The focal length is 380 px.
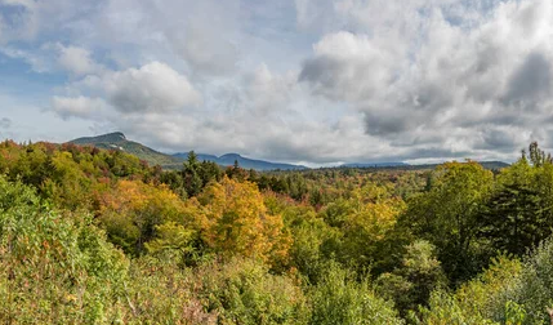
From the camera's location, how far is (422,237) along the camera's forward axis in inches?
1199

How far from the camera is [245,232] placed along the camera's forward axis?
28301 millimetres

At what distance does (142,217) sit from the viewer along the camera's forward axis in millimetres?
40817

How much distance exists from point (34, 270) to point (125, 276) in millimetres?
3875

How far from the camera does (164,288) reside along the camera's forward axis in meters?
13.2

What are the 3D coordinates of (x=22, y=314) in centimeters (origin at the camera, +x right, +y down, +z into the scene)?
(-506, 306, 815)

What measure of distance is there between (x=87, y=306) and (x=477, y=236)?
30611 millimetres

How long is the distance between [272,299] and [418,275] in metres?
13.7

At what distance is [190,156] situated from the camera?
70.9 meters

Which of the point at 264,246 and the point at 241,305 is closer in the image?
the point at 241,305

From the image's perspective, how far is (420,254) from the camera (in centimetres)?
2504

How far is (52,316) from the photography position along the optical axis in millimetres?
8297

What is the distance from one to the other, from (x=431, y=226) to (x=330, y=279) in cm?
1781

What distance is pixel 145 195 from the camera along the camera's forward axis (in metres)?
46.9

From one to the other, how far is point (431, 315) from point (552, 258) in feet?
18.4

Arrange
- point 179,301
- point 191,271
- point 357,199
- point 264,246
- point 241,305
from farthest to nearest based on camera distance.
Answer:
point 357,199, point 264,246, point 191,271, point 241,305, point 179,301

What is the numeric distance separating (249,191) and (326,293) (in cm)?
2018

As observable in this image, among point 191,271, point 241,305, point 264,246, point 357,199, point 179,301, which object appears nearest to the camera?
point 179,301

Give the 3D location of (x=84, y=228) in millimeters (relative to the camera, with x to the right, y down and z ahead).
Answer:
(-7689, 2715, 16281)

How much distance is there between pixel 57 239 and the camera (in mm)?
13288

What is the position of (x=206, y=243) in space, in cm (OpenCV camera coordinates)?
(-583, 692, 3332)

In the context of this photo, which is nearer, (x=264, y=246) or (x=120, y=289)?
(x=120, y=289)

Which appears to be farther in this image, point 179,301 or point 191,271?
point 191,271
